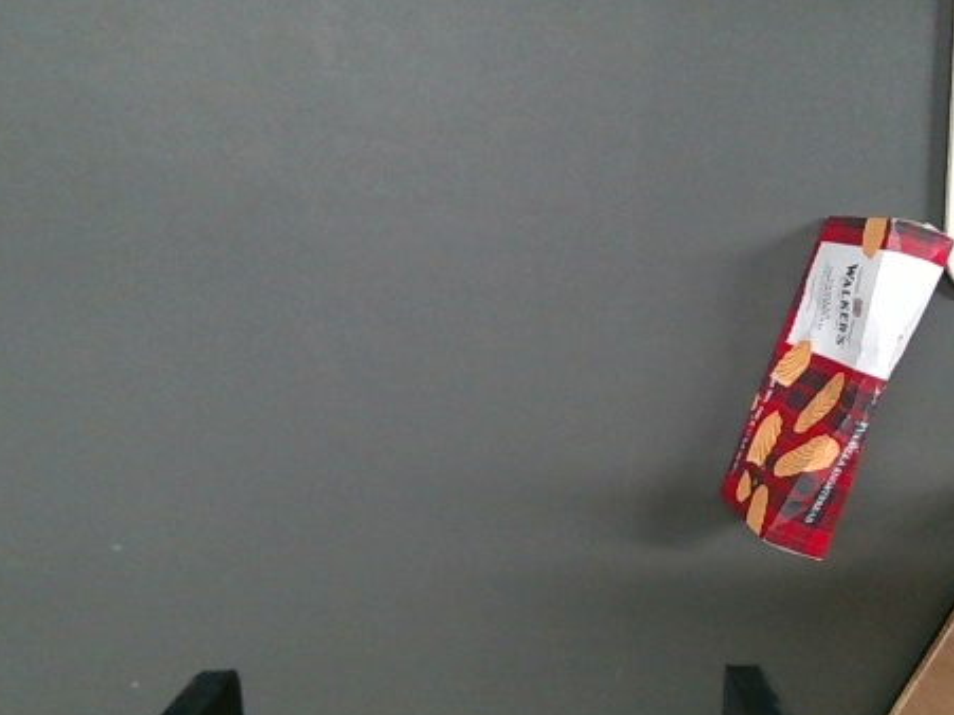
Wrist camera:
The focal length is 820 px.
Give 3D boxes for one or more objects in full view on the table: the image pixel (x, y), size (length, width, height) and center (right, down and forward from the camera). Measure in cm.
1. red shortbread packet: [868, 284], [20.4, 4.8, 10.9], [22.2, 1.3, 52.0] cm

